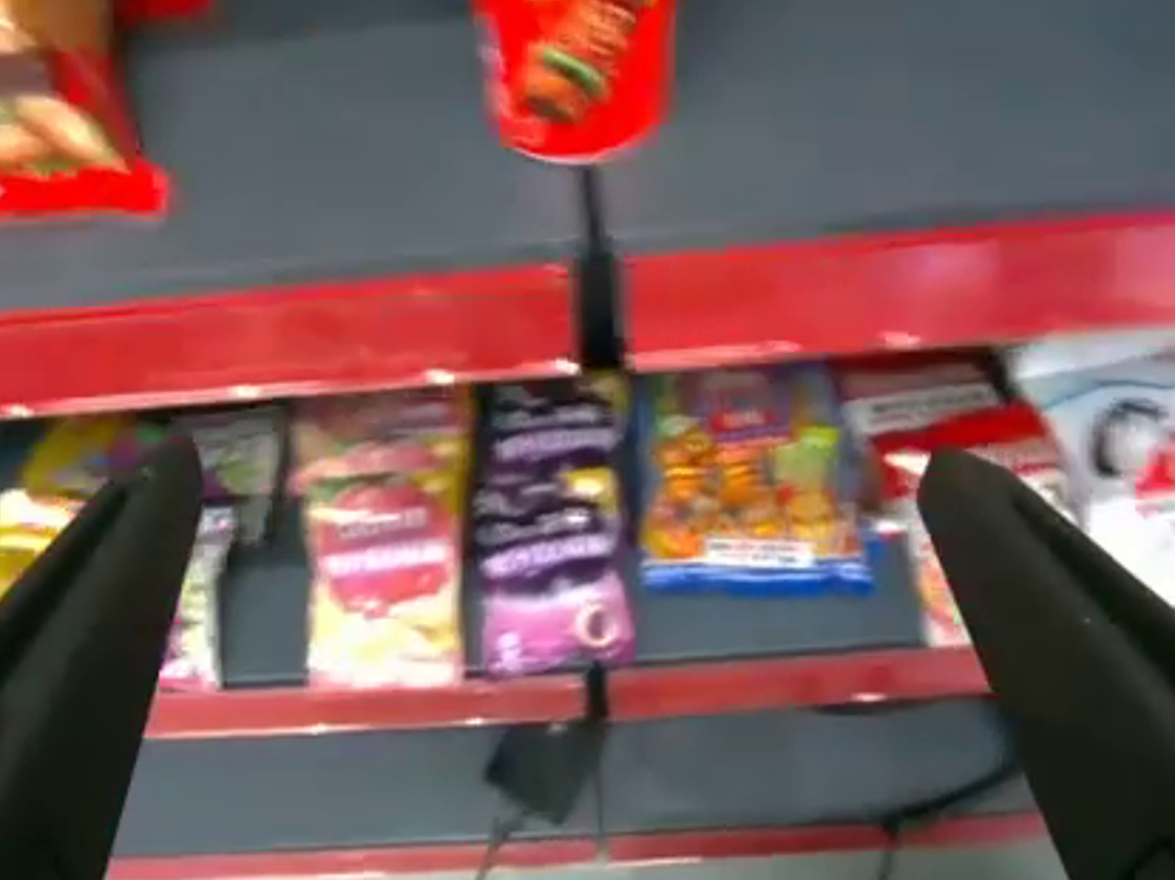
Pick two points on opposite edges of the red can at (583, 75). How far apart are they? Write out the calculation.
Actual span ~ 6.1 cm
Edges: (489, 75), (668, 75)
Apparent span = 668 - 489 = 179 px
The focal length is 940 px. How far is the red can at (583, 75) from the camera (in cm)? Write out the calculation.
Depth = focal length * actual span / apparent span = 940 * 6.1 / 179 = 32.0 cm
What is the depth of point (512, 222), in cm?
32.0
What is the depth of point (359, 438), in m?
0.753
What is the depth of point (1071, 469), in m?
0.675
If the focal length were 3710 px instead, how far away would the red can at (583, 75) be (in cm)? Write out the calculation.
Depth = focal length * actual span / apparent span = 3710 * 6.1 / 179 = 126.4 cm
